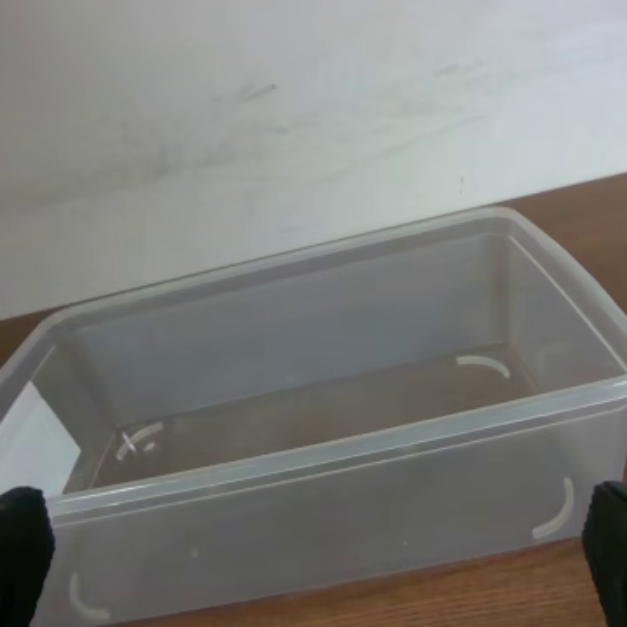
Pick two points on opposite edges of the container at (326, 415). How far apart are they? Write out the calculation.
Real size ~ 19.6 cm
Edges: (237, 265), (311, 588)
Size in pixels = sqrt((311 - 237)**2 + (588 - 265)**2) = 331 px
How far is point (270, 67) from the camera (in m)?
0.541
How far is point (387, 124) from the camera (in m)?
0.570
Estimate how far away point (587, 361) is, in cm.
25.8
